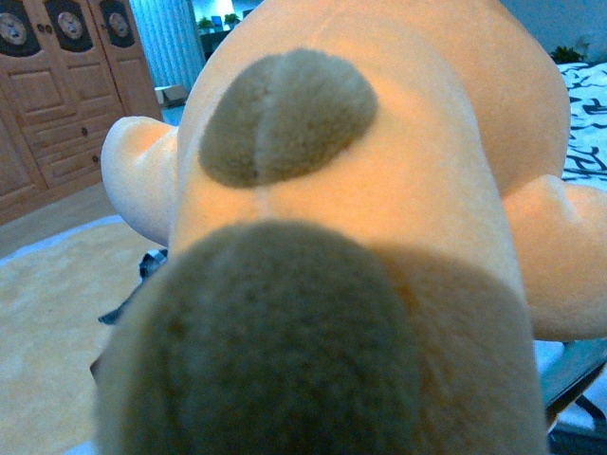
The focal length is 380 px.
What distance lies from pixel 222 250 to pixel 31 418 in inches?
44.10

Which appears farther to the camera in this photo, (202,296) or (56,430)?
(56,430)

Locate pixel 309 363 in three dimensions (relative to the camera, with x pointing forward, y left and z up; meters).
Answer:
(0.069, -0.001, -0.024)

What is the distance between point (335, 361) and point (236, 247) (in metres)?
0.031

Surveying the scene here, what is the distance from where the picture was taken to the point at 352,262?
79 millimetres

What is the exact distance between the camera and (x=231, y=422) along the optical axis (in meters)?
0.067

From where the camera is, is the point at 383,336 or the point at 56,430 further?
the point at 56,430

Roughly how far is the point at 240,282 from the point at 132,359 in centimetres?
2.6

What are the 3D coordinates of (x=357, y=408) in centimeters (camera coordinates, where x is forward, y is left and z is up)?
(6.8, -1.0, -3.2)

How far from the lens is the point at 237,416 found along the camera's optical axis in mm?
67

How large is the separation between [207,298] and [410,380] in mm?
43

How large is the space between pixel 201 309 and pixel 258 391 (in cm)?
2.0

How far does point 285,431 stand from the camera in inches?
2.61

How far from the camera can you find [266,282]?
7.5 centimetres

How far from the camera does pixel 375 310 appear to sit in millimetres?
76

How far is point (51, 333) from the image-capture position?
116.6 centimetres

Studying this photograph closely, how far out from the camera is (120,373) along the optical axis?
0.074 m

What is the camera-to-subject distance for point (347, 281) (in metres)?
0.077

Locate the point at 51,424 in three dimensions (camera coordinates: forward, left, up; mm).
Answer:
(875, 590, -450)

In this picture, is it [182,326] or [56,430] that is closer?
[182,326]
